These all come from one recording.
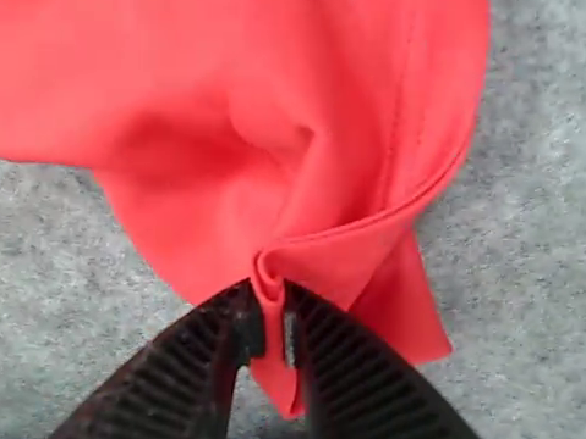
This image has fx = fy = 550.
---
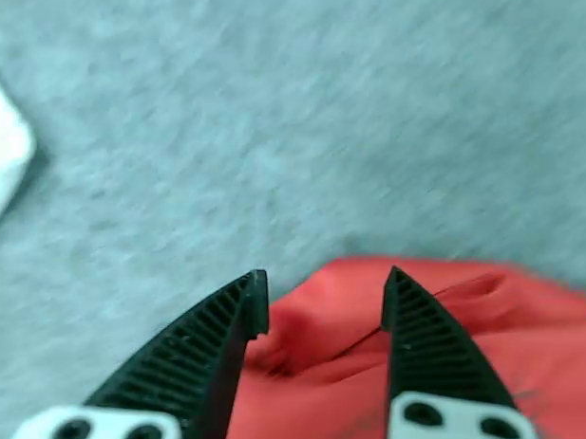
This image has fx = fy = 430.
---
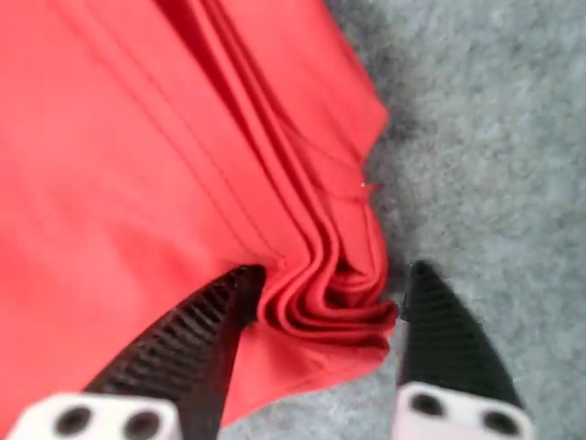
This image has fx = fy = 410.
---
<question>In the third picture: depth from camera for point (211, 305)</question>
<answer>10.5 centimetres</answer>
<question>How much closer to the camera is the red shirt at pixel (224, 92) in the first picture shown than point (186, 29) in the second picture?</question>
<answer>4.8 centimetres</answer>
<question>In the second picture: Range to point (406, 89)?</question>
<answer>19.9 centimetres</answer>
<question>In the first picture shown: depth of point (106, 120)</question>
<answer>14.0 centimetres</answer>
